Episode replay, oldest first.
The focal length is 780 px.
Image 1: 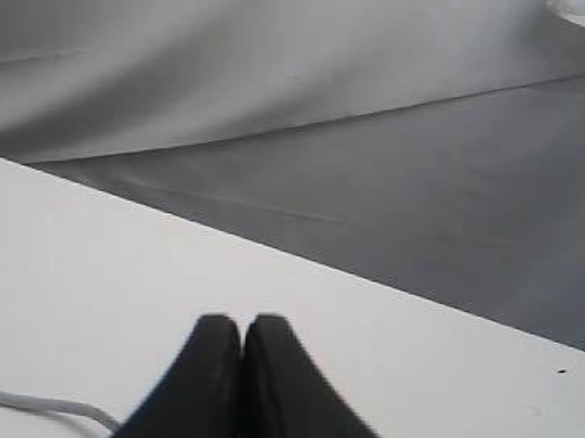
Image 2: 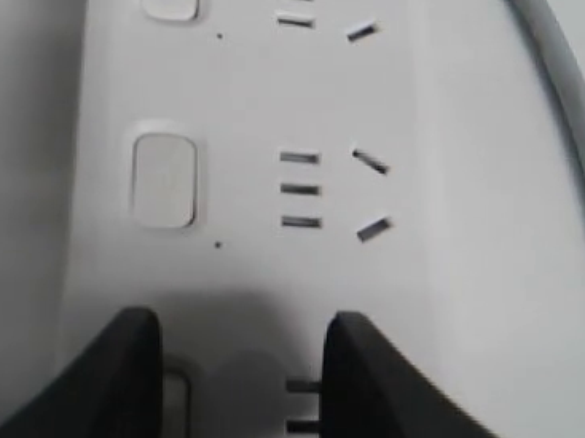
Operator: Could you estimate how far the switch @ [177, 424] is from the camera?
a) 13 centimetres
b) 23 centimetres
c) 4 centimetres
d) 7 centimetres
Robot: a)
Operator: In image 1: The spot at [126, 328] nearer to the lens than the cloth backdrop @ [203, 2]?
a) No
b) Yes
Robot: b)
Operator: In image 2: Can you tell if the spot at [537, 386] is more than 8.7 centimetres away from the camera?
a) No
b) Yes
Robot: b)
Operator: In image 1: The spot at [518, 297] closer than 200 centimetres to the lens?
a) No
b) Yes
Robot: b)
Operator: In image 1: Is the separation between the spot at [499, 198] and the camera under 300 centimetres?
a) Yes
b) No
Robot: a)
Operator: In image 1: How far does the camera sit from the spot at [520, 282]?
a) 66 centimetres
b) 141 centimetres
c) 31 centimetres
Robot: b)
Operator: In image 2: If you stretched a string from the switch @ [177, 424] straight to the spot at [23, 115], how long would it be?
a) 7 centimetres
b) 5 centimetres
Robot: a)
